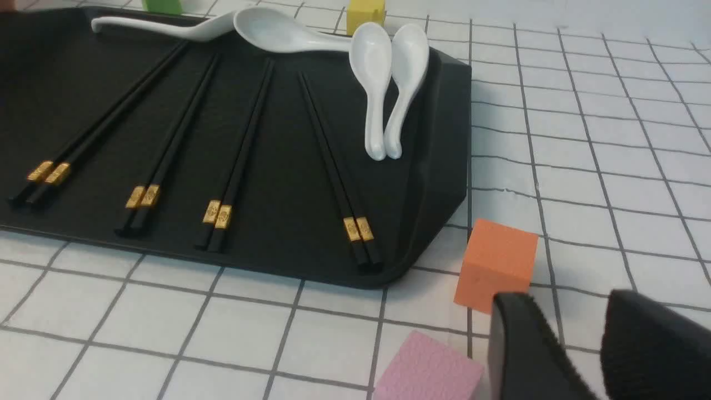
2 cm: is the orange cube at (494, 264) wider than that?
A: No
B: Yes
B
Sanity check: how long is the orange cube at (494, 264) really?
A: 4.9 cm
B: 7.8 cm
A
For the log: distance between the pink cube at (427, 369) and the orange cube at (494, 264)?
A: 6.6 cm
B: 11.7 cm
A
